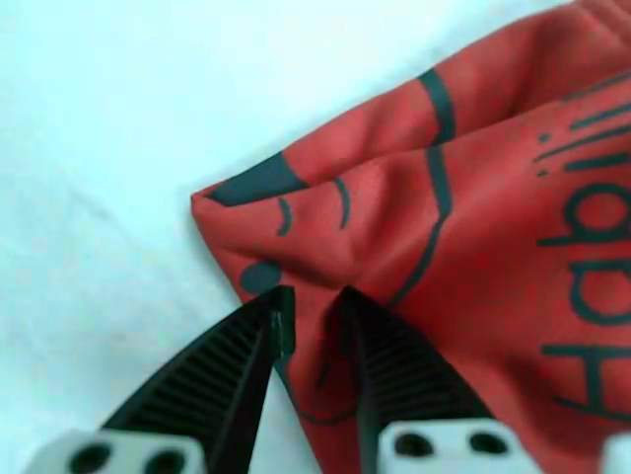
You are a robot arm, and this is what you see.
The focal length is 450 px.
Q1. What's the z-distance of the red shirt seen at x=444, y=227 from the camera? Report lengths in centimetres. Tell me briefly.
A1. Approximately 11.3 centimeters.

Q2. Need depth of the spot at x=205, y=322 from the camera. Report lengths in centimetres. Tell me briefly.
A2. About 12.5 centimeters.

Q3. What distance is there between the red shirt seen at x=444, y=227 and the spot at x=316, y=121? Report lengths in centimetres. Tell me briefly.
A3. About 4.2 centimeters apart.

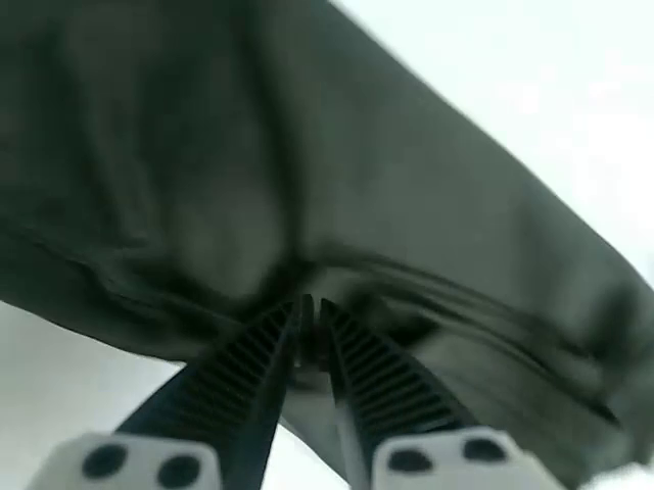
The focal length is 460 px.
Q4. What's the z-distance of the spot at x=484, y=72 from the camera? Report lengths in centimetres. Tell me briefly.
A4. Approximately 17.8 centimeters.

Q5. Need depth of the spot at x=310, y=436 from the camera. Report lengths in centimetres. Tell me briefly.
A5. About 19.0 centimeters.

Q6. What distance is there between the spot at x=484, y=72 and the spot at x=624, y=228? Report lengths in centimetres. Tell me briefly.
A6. About 8.4 centimeters apart.

